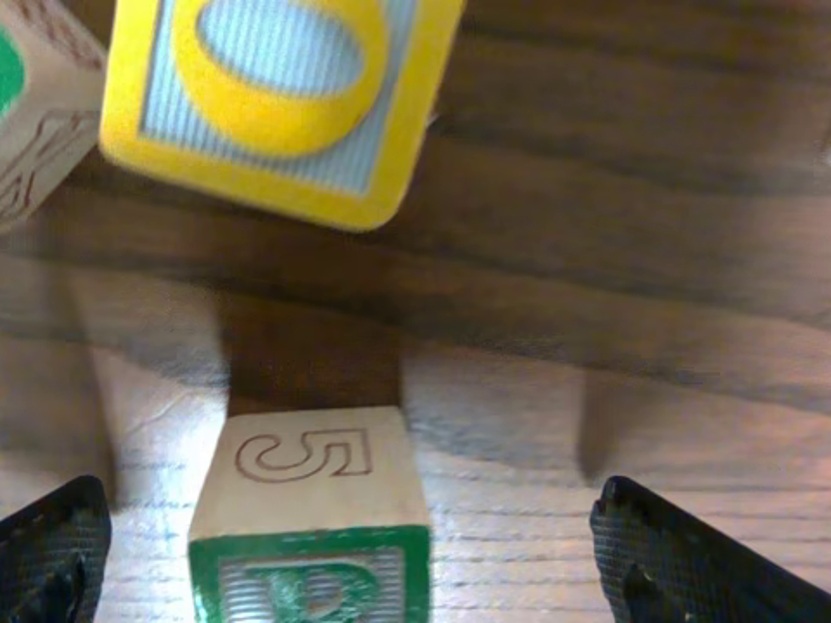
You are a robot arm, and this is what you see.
[request] Is the separation between the cube at (310, 533) and the tool tip below 15 mm?
[reply] No
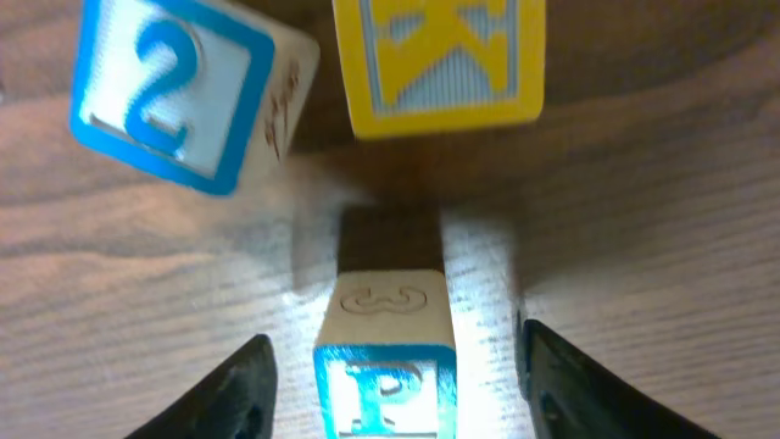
[request] Is the separation between the blue-faced cube at (385, 340) and the tool tip below 30 mm?
[reply] Yes
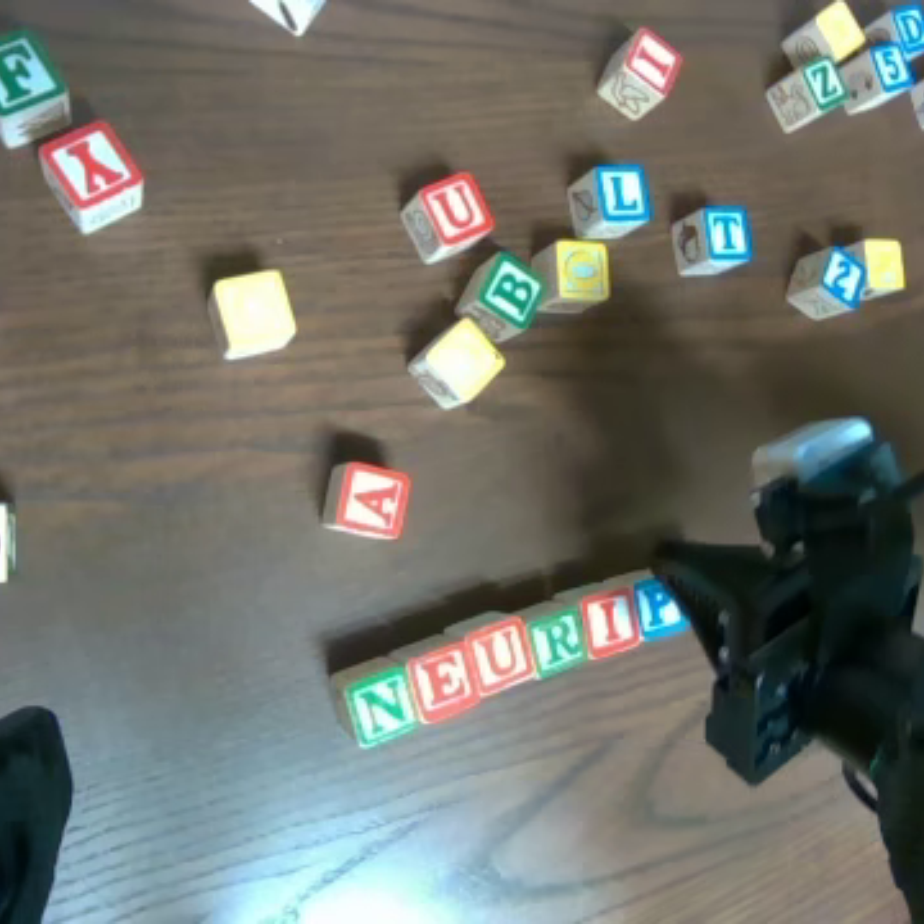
[request] Is the separation between the yellow cube at (250, 311) and the tool tip below 200 mm?
[reply] No
